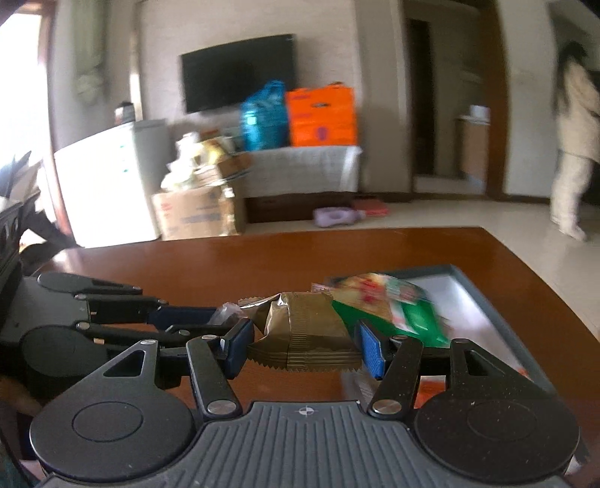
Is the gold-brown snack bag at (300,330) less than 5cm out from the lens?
No
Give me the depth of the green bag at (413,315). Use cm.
22.9cm
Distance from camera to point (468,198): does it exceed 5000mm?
No
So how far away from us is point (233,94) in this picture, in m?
1.835m
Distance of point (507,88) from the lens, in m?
1.697m
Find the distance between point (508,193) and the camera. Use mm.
2178mm
